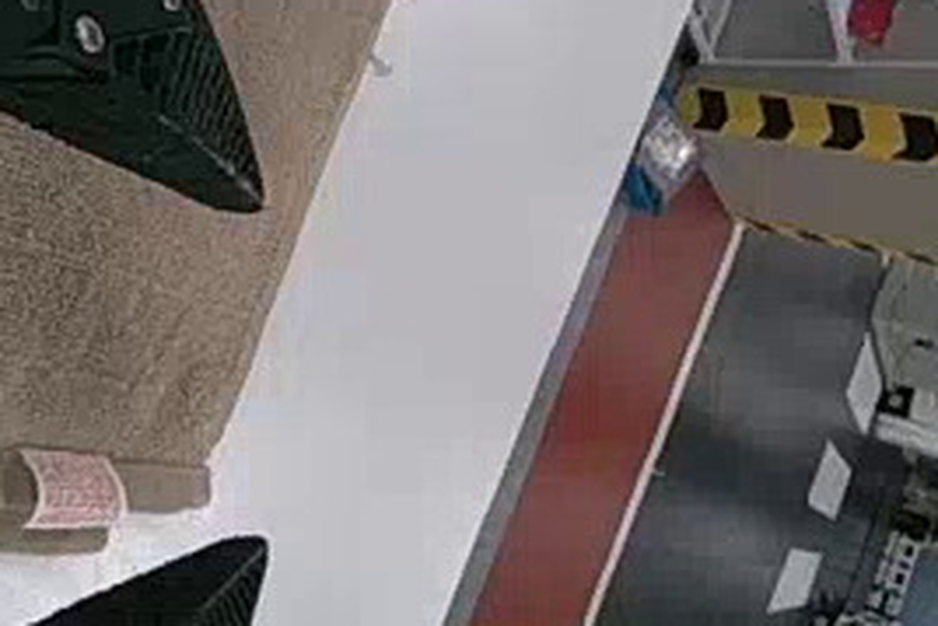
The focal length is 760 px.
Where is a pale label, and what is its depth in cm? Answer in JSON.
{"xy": [75, 491], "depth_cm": 20.8}
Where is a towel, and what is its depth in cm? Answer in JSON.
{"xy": [117, 285], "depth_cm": 21.6}
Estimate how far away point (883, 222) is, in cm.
235.5
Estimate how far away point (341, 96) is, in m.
0.263
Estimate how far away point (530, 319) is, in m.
0.417
